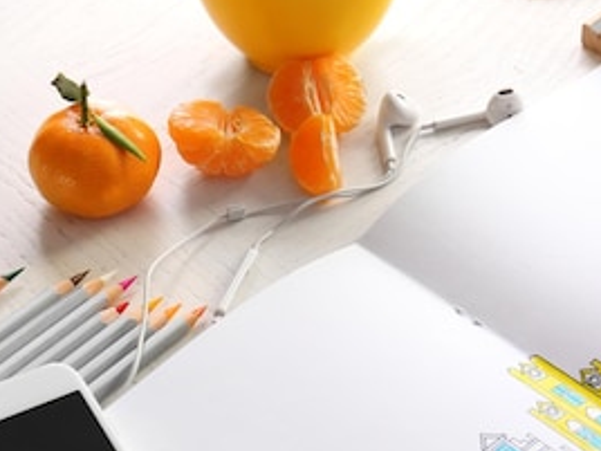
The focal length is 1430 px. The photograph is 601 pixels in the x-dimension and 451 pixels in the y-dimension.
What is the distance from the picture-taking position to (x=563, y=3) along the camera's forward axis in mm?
934

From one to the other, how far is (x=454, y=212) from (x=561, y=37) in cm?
19

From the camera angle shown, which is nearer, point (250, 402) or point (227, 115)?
point (250, 402)

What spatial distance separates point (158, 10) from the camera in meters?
0.95

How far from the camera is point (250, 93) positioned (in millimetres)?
883

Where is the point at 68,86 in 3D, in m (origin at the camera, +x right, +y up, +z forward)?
(-0.12, 0.07, 0.77)

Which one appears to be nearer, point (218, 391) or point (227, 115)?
point (218, 391)

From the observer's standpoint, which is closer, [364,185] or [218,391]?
[218,391]

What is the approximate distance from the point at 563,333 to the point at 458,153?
0.14 m

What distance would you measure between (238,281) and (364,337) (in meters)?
0.08

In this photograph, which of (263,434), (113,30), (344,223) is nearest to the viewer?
(263,434)

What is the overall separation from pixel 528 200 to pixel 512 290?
0.07 meters

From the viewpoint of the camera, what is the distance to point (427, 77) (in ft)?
2.91

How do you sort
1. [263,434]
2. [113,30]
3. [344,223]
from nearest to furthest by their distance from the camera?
[263,434] < [344,223] < [113,30]

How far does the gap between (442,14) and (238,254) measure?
0.25m

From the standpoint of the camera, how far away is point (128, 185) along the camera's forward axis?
789mm

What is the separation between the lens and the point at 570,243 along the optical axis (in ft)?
2.50

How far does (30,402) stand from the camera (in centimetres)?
67

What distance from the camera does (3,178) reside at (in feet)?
2.75

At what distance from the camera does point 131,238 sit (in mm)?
794

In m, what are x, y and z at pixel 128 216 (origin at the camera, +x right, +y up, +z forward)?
(-0.10, 0.00, 0.81)

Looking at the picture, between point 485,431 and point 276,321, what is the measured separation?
12 cm

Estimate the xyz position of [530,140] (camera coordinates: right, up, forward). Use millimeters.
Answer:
(133, 50, 828)
